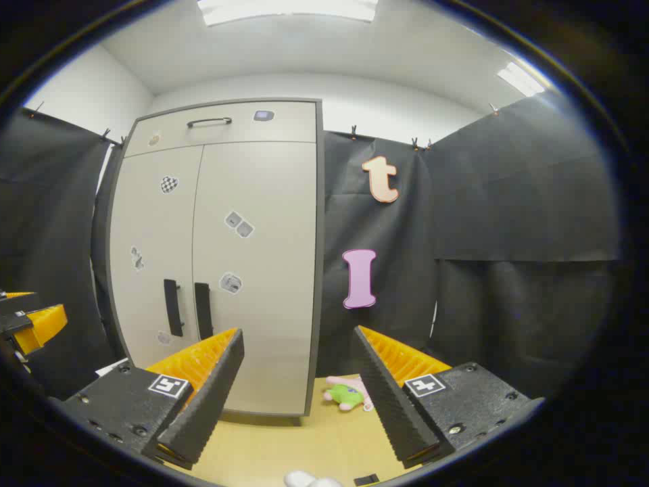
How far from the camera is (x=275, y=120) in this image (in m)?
0.426

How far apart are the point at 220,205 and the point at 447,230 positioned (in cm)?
105.4

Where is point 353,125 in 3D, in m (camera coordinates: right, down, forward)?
(0.197, -0.798, 1.119)

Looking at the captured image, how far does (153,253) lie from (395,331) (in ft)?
3.756

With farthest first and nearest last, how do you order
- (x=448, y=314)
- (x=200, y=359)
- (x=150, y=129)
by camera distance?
(x=448, y=314) > (x=150, y=129) > (x=200, y=359)

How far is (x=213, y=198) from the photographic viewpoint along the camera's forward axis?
38.6cm

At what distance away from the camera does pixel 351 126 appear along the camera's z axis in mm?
1112

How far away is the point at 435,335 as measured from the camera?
1007 mm

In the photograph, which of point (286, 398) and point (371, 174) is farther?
point (371, 174)

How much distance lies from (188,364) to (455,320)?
118.6 centimetres

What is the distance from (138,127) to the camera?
0.336 metres

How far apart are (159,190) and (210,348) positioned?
1.456ft

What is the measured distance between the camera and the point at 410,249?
1.074 meters

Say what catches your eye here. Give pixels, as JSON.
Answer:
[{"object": "floor", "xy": [279, 450]}]

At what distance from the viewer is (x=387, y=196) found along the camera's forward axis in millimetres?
1065

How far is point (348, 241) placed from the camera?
3.320ft

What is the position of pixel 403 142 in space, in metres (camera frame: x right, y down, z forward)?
(0.518, -0.710, 1.163)

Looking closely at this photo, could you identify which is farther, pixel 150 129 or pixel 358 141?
pixel 358 141
